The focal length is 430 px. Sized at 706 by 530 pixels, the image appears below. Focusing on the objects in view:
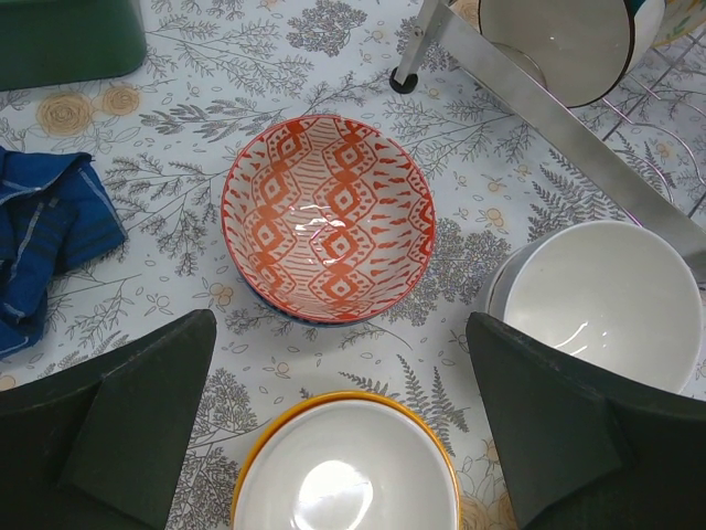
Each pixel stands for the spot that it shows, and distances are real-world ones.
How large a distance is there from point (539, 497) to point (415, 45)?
0.308 metres

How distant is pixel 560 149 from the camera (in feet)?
1.019

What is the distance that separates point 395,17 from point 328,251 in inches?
9.67

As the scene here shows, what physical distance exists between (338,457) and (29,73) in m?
0.341

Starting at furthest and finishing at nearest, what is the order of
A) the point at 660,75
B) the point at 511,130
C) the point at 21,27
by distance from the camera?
the point at 660,75 > the point at 511,130 > the point at 21,27

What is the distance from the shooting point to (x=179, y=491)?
269 mm

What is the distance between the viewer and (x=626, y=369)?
26.5cm

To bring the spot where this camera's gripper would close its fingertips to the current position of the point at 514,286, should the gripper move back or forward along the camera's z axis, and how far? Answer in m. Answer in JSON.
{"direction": "forward", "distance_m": 0.079}

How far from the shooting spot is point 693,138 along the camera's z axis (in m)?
0.392

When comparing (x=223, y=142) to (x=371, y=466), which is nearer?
(x=371, y=466)

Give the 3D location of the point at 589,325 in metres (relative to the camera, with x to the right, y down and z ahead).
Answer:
(0.164, 0.038, 0.288)

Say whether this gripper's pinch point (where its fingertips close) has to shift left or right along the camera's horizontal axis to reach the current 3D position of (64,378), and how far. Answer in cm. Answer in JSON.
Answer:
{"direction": "left", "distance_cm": 5.5}

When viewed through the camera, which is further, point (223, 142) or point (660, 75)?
point (660, 75)

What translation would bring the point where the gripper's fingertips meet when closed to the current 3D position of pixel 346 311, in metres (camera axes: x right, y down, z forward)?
(0.003, 0.005, 0.082)

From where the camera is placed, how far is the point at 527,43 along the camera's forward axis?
0.322 metres

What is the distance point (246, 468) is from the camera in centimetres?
22.0

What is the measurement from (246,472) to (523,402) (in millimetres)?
160

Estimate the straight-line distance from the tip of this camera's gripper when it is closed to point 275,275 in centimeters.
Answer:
11.5

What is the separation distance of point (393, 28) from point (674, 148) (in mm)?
276

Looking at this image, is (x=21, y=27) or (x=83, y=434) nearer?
(x=83, y=434)

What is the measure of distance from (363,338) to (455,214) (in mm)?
122

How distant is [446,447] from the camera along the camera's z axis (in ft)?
0.971

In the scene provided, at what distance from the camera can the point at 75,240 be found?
283 mm

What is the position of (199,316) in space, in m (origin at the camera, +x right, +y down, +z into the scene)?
(-0.046, 0.015, 0.136)

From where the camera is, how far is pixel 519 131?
0.369 meters

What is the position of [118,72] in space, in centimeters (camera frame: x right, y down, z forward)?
(-17.4, -15.1, 32.9)

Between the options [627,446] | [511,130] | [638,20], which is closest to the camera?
[627,446]
